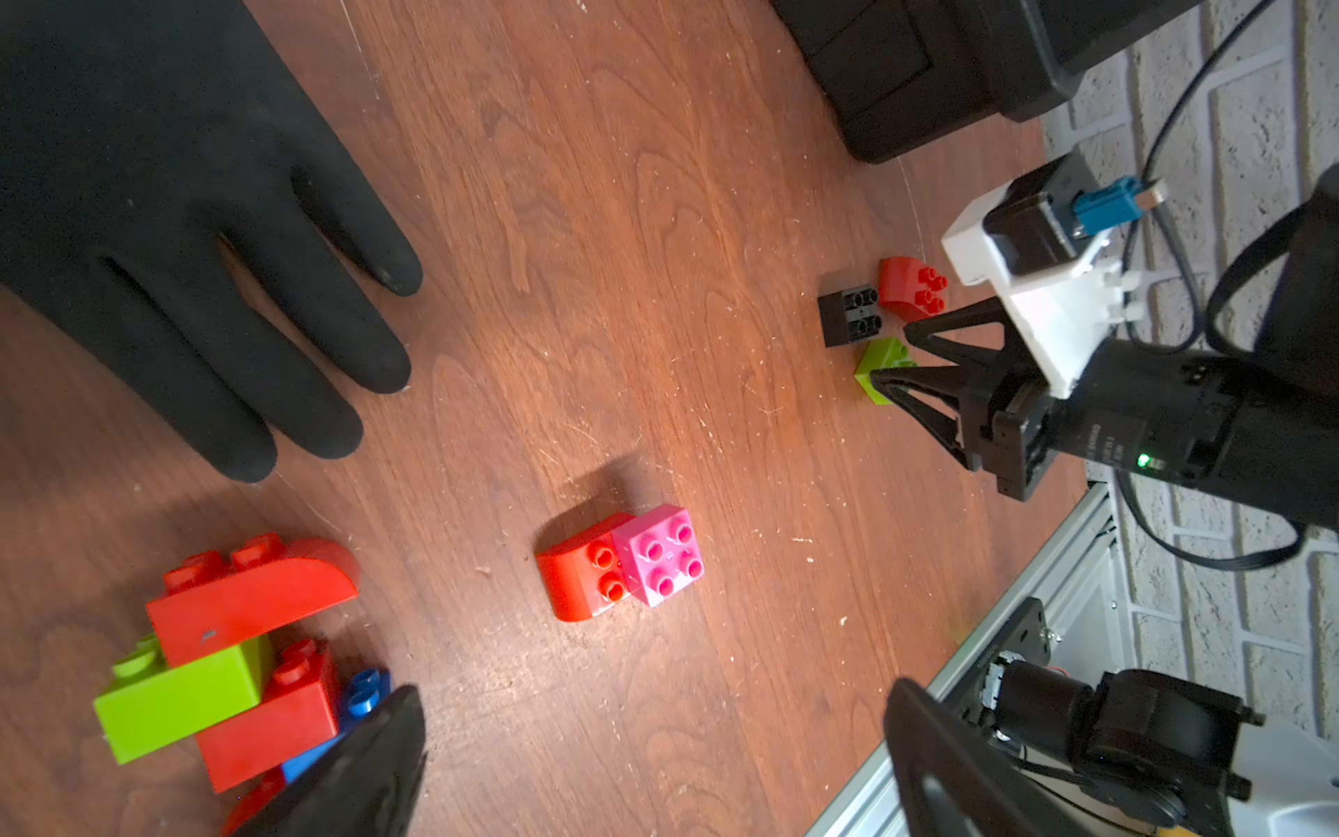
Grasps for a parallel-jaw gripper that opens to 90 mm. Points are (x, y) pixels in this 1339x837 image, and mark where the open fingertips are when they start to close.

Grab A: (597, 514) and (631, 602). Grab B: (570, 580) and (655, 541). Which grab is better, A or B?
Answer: A

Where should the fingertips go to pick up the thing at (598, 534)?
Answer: [[595, 505], [631, 612]]

